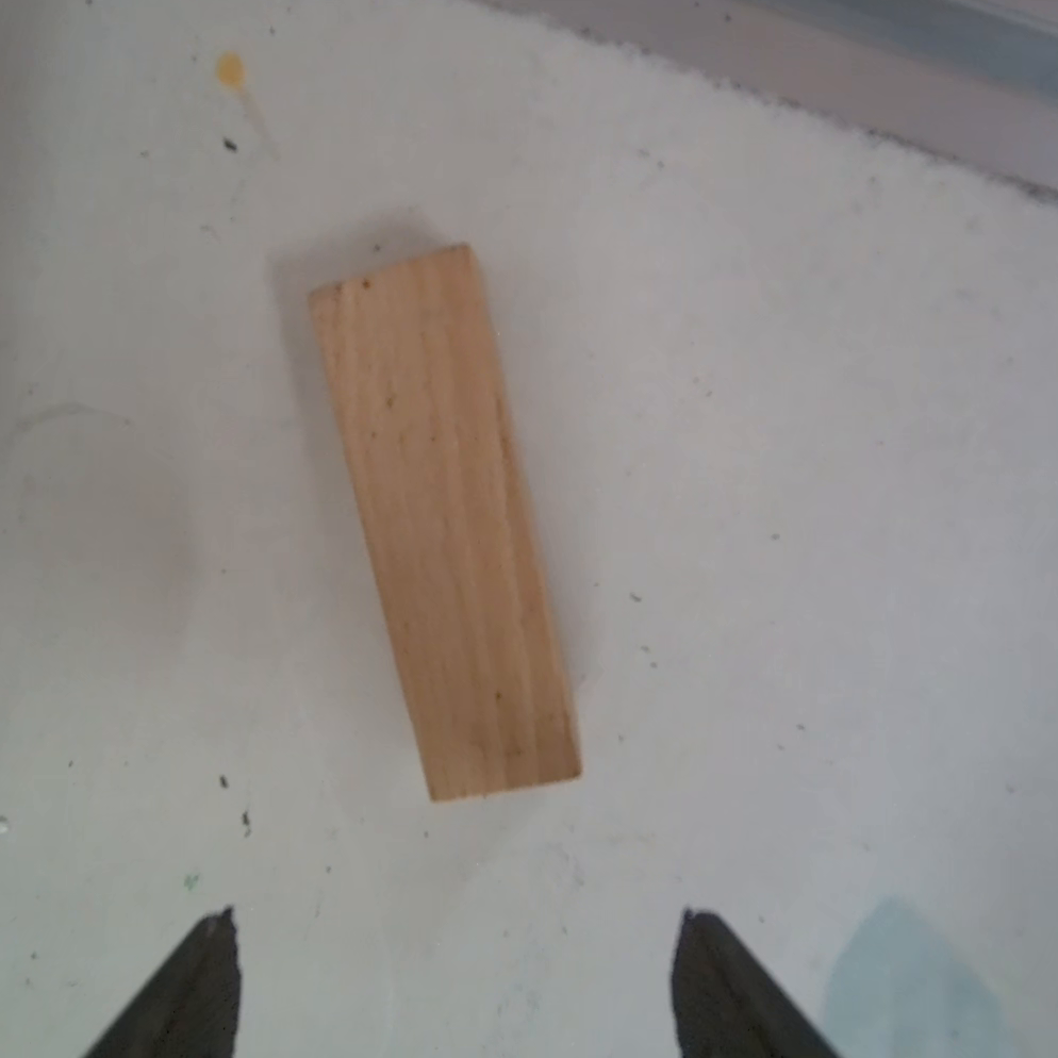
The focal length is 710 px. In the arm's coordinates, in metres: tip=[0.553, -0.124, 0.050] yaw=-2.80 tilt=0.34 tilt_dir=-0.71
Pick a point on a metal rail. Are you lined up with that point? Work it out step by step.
Metal rail: pixel (1005, 16)
Spot straight below the gripper: (482, 813)
Gap right in the picture: about 0.080 m
Gap up in the picture: about 0.124 m
Picture right, in the arm's axes = (cos(yaw), sin(yaw)) = (cos(-2.80), sin(-2.80)) = (-0.942, -0.335)
Picture up, in the arm's axes = (-sin(yaw), cos(yaw)) = (0.335, -0.942)
Move = gap right * picture right + gap up * picture up = 0.080 * (-0.942, -0.335) + 0.124 * (0.335, -0.942) = (-0.034, -0.144) m
New position = tip + move = (0.553, -0.124) + (-0.034, -0.144) = (0.519, -0.268) m
Distance to move = sqrt((-0.034)^2 + (-0.144)^2) = 0.148 m
Lined up (within 0.02 m)? 0.148 >= 0.02, so no
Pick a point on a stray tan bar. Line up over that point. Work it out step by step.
Stray tan bar: pixel (446, 524)
Spot straight below the gripper: (482, 813)
Gap right in the picture: about -0.004 m
Gap up in the picture: about 0.050 m
Picture right, in the arm's axes = (cos(yaw), sin(yaw)) = (cos(-2.80), sin(-2.80)) = (-0.942, -0.335)
Picture up, in the arm's axes = (-sin(yaw), cos(yaw)) = (0.335, -0.942)
Move = gap right * picture right + gap up * picture up = -0.004 * (-0.942, -0.335) + 0.050 * (0.335, -0.942) = (0.021, -0.046) m
New position = tip + move = (0.553, -0.124) + (0.021, -0.046) = (0.574, -0.170) m
Distance to move = sqrt(0.021^2 + (-0.046)^2) = 0.051 m
Lined up to begin with (within 0.02 m)? 0.051 >= 0.02, so no
